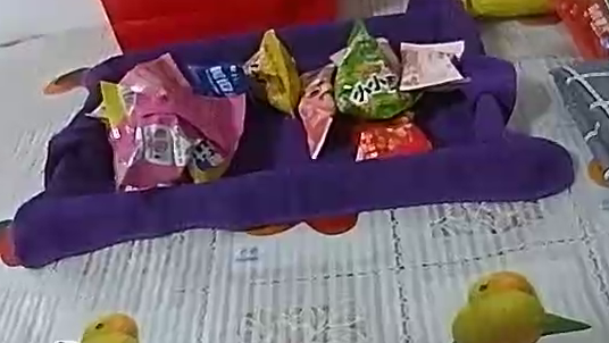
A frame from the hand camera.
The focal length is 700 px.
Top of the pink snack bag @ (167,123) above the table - 7.9 cm
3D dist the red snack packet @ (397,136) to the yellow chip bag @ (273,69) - 12.4 cm
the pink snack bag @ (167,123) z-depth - 45.8 cm
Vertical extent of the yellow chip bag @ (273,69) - 5.5 cm
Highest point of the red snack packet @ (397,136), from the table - 2.5 cm
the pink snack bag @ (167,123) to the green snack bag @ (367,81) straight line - 15.1 cm
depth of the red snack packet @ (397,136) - 49.8 cm
